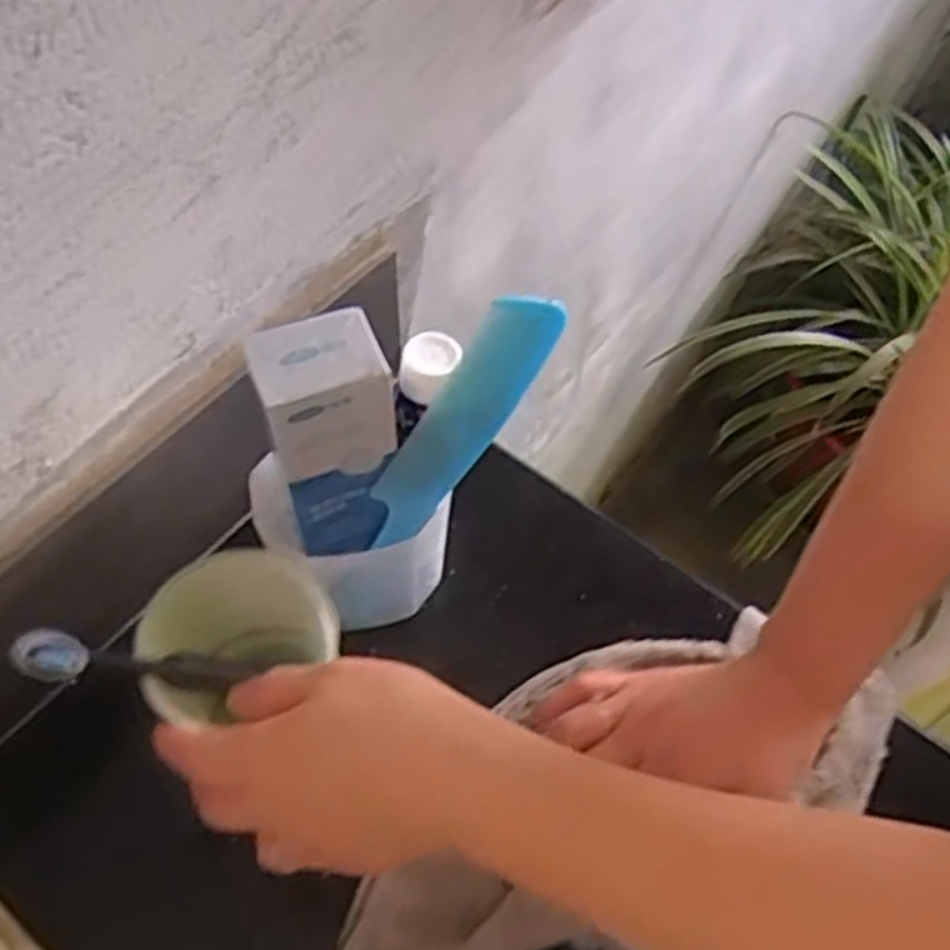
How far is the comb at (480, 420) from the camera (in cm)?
43.0
